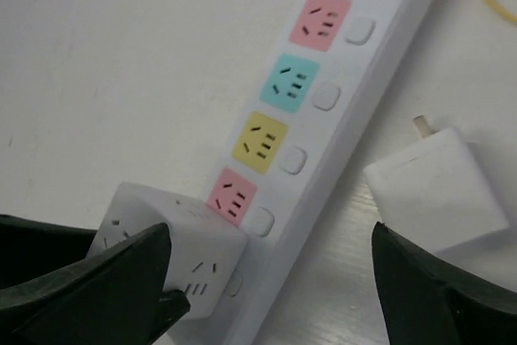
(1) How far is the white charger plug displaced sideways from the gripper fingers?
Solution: 82 mm right
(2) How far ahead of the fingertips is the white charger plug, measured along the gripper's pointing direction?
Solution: approximately 37 mm
